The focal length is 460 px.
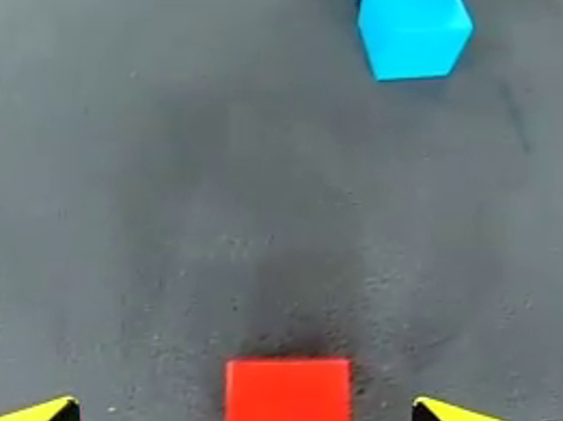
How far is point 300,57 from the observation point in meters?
0.162

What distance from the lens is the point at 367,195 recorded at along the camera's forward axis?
0.146 m

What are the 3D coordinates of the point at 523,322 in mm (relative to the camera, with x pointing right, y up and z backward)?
(81, -36, -134)

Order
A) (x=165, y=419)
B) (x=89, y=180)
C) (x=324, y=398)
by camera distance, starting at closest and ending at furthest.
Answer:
(x=324, y=398), (x=165, y=419), (x=89, y=180)

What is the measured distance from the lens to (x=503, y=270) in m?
0.139

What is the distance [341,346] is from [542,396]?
7.4 centimetres

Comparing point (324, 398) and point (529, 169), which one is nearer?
point (324, 398)

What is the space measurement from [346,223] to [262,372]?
5.9 centimetres

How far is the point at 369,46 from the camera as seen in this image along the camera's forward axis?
0.513 feet

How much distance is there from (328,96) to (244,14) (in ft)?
0.162

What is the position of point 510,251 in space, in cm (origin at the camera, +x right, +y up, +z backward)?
(7.8, -1.3, -14.1)

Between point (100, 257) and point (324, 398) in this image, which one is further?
point (100, 257)

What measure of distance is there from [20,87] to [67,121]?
3.3 centimetres

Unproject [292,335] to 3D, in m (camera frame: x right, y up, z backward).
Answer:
(0.003, -0.038, -0.134)

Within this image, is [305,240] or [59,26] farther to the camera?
[59,26]

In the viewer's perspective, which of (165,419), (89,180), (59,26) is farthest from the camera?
(59,26)

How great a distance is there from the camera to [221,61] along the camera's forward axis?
16.1cm

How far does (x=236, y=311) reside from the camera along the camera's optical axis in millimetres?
136

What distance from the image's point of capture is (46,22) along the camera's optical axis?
0.171 m

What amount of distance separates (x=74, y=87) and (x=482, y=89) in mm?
156

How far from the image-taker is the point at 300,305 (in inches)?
5.38

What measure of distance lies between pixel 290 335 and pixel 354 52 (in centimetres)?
10.4

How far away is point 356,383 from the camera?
13.0 cm
